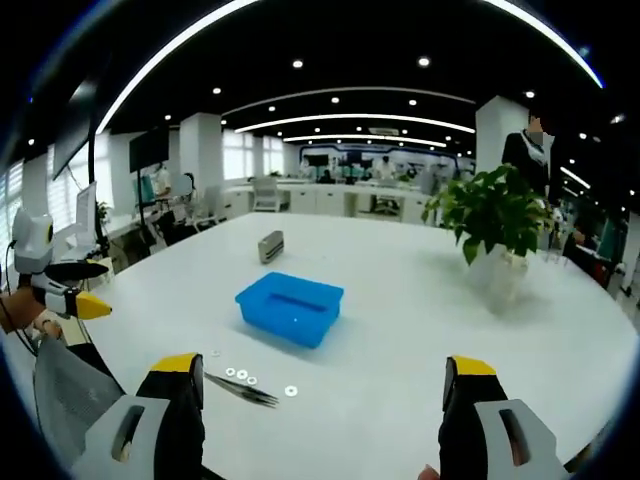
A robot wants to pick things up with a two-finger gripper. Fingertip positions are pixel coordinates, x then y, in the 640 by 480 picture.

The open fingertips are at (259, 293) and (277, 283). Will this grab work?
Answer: No

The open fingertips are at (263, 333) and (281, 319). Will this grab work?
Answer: Yes

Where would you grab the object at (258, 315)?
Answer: [[316, 317], [345, 327]]

